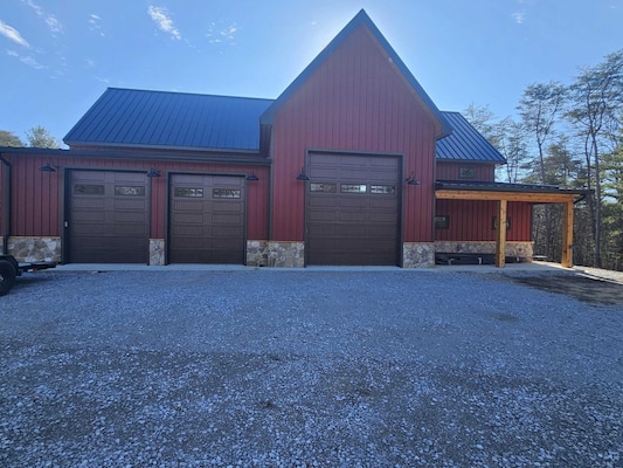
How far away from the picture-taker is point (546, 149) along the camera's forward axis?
2070 centimetres

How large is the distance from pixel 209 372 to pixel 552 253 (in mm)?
26441

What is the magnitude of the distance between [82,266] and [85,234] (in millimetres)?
1030

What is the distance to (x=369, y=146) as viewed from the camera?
9624 mm

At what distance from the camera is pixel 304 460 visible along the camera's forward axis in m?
1.86

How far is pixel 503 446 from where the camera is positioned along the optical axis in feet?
6.79

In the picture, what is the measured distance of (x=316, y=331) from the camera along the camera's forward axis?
409 centimetres

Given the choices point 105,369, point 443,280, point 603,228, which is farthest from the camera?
point 603,228

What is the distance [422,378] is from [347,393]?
0.80 meters

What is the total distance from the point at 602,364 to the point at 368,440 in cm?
311

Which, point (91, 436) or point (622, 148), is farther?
point (622, 148)

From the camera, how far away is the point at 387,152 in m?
9.70

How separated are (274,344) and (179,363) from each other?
1.05 m

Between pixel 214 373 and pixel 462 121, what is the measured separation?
1699 centimetres

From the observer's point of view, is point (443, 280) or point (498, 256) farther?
point (498, 256)

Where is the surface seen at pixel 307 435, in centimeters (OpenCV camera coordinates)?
(-3, 136, 209)

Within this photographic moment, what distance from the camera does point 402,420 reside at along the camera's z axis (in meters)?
2.29

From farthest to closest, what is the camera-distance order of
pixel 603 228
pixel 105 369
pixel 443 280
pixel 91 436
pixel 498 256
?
1. pixel 603 228
2. pixel 498 256
3. pixel 443 280
4. pixel 105 369
5. pixel 91 436

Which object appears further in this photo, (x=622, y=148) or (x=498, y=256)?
(x=622, y=148)

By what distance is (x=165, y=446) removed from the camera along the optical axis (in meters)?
1.92

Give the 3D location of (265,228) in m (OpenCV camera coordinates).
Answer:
(-1.49, -0.19, 9.70)

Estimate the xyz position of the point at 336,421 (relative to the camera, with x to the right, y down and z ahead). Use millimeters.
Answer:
(172, 1357, 2252)

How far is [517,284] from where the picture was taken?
8013 millimetres
